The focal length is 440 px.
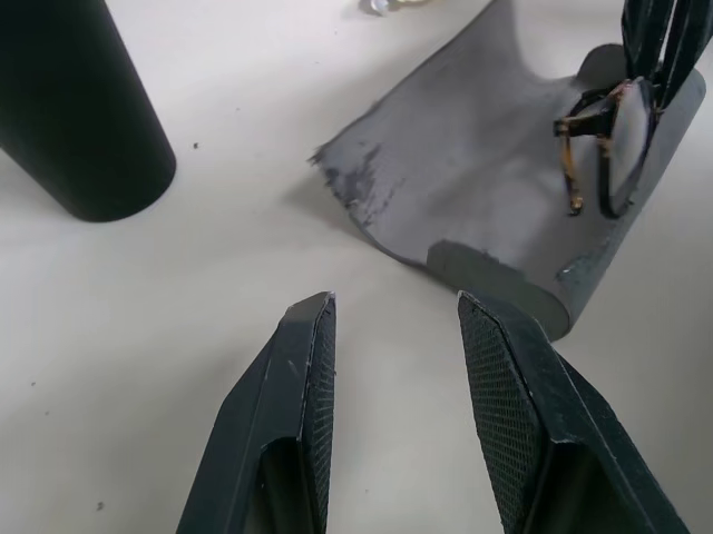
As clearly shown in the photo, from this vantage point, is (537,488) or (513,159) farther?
(513,159)

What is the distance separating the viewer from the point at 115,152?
18.2cm

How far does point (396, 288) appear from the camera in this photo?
172 mm

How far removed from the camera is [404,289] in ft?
0.56

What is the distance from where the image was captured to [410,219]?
19.0 cm

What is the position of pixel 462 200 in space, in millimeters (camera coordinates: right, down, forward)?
(46, -30, 195)

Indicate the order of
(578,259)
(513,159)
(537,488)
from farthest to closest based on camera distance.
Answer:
1. (513,159)
2. (578,259)
3. (537,488)

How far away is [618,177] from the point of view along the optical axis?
0.466 ft

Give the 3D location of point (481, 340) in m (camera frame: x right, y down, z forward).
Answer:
(0.025, 0.015, 0.087)

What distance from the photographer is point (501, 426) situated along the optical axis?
75mm

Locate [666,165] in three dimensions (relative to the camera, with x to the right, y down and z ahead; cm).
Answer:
(13.2, -4.4, 18.7)

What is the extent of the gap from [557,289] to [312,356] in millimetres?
94

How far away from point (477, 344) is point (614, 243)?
94 millimetres

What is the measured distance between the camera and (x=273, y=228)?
194mm

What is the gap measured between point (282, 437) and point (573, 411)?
1.65 inches

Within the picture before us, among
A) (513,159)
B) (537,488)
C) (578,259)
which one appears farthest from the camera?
(513,159)

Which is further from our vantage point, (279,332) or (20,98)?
(20,98)

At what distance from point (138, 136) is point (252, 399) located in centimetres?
16.1

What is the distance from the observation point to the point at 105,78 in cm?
16.2

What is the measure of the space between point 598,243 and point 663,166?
58mm

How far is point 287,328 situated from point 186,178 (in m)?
0.17

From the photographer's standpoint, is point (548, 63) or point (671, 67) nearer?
point (671, 67)

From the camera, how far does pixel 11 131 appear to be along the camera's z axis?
15.9cm
